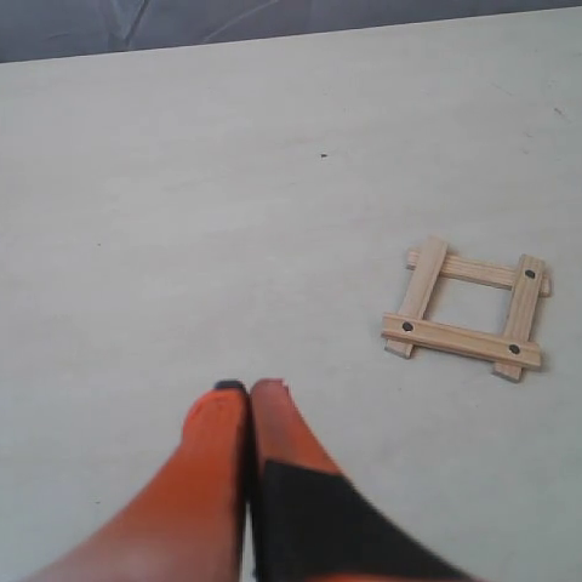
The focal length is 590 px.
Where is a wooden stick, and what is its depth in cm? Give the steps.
Pixel: (457, 340)
Opposite edges: (382, 324), (539, 357)
Size in pixels = √((539 - 382)² + (357 - 324)²) = 160 px
True size ≈ 11.2 cm
Depth = focal length × true size / size in pixels = 590 × 11.2 / 160 = 41.3 cm
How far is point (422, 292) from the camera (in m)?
0.458
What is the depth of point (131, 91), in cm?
60.3
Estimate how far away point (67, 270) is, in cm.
46.4
